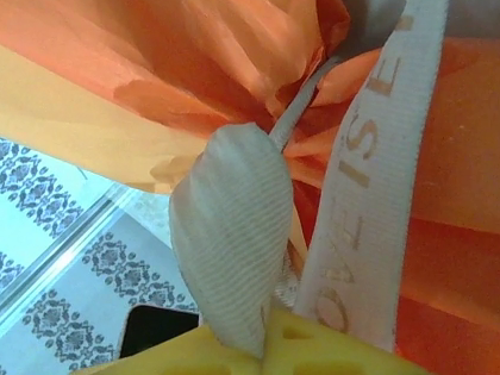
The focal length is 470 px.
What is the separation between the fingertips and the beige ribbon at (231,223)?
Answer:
My estimate: 3.2 cm.
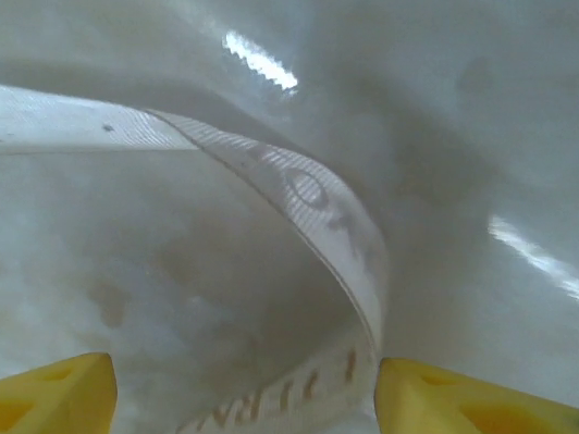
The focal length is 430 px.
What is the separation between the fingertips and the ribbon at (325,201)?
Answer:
My estimate: 4.2 cm.
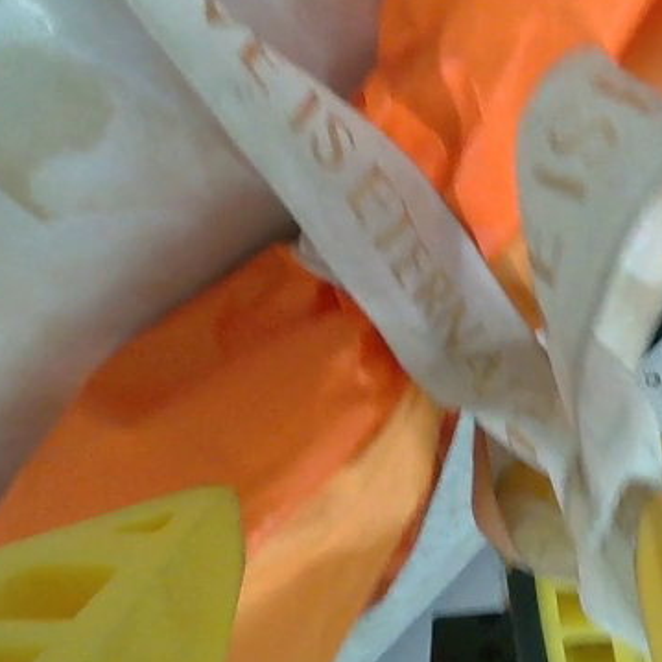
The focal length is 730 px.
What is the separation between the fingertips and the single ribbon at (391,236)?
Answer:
My estimate: 4.9 cm.
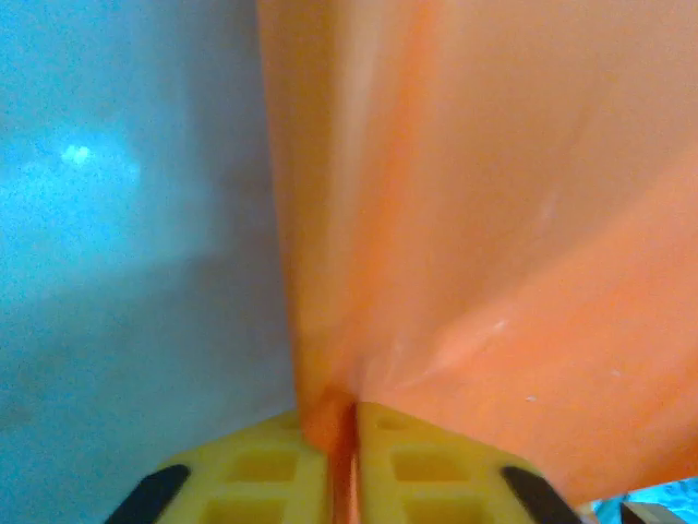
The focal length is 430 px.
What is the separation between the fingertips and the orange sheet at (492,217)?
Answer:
My estimate: 6.5 cm.
